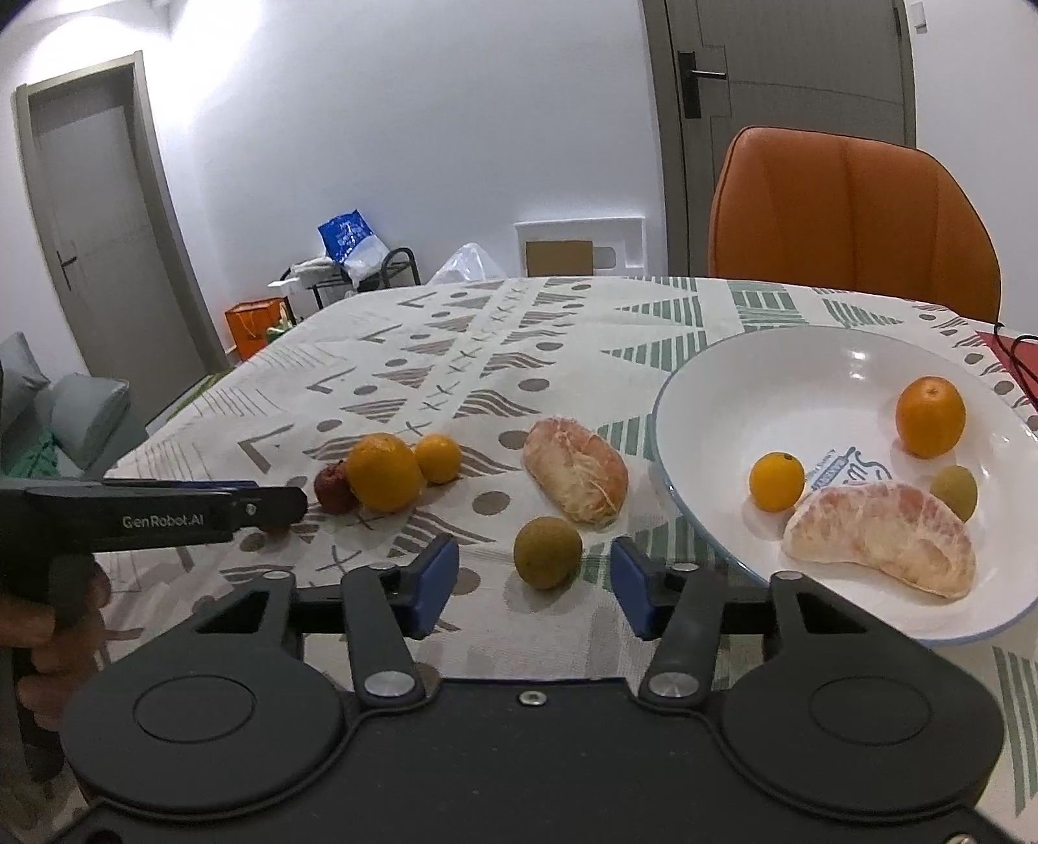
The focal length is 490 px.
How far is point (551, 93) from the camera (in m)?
1.335
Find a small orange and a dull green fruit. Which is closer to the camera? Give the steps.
Small orange: pixel (438, 458), depth ≈ 23.6 cm
Dull green fruit: pixel (547, 552), depth ≈ 17.6 cm
Depths: 17.6 < 23.6
Closer to the camera: dull green fruit
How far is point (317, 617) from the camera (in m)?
0.082
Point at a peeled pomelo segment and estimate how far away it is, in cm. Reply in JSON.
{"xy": [576, 479], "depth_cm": 21.5}
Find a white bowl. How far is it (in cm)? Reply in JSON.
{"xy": [714, 403], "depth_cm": 22.6}
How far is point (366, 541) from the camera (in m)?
0.217
